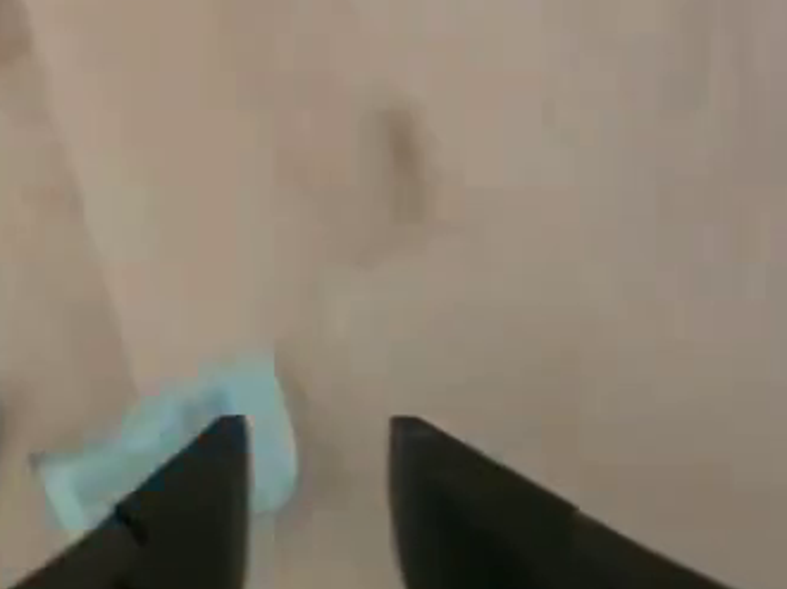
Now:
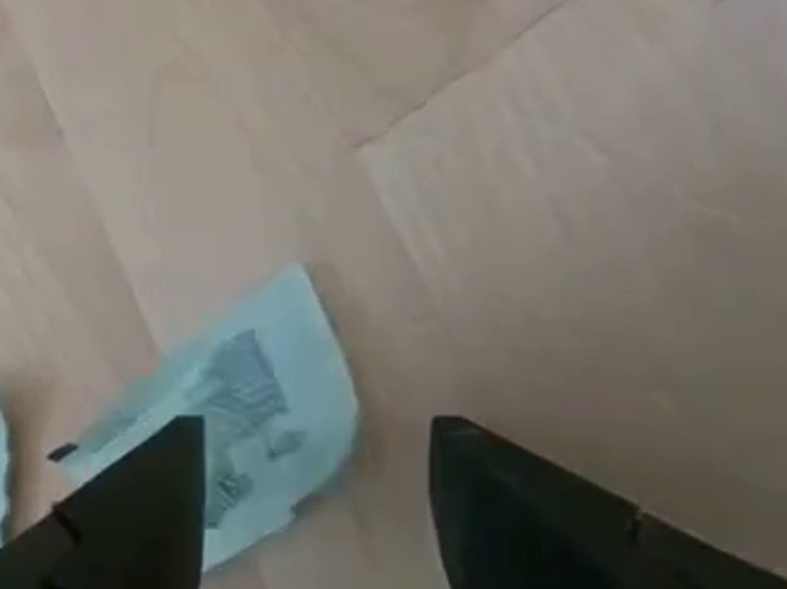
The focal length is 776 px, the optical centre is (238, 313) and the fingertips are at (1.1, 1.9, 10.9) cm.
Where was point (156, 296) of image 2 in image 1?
[144, 349]
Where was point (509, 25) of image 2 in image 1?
[444, 223]
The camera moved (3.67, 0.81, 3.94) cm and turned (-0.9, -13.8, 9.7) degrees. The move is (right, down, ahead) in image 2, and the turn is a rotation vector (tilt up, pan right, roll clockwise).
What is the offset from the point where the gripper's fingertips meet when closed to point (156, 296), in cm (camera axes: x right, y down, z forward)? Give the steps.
In image 1: (144, 349)
Lens distortion: small
Corrected for the turn = (144, 349) rotated by (0.9, 13.8, -9.7) degrees = (337, 336)
Disparity in x = 337 - 156 = 181 px
Pixels from centre = 337 - 238 = 99 px
Depth = (focal length * move right - pixels from centre * move ahead) / disparity = (776 * 3.67 - 99 * 3.94) / 181 = (2847.92 - 390.06) / 181 = 2457.86 / 181 = 13.6 cm
Right of the camera = (x - centre x) * depth / focal length = (156 - 238) * 13.6 / 776 = -1.4 cm
Down from the camera = (y - centre y) * depth / focal length = (296 - 313) * 13.6 / 776 = -0.3 cm
Offset = (right, down, depth) - fingertips = (-1.4, -0.3, 13.6) - (1.1, 1.9, 10.9) = (-2.5, -2.2, 2.7) cm
Between the fingers? no
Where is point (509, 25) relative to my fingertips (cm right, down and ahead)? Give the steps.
In image 1: (444, 223)
Lens distortion: small
Corrected for the turn = (444, 223) rotated by (0.9, 13.8, -9.7) degrees = (640, 147)
Disparity in x = 640 - 509 = 131 px
Pixels from centre = 640 - 238 = 402 px
Depth = (focal length * move right - pixels from centre * move ahead) / disparity = (776 * 3.67 - 402 * 3.94) / 131 = (2847.92 - 1583.88) / 131 = 1264.04 / 131 = 9.6 cm
Right of the camera = (x - centre x) * depth / focal length = (509 - 238) * 9.6 / 776 = 3.4 cm
Down from the camera = (y - centre y) * depth / focal length = (25 - 313) * 9.6 / 776 = -3.6 cm
Offset = (right, down, depth) - fingertips = (3.4, -3.6, 9.6) - (1.1, 1.9, 10.9) = (2.3, -5.5, -1.3) cm
Between the fingers? no
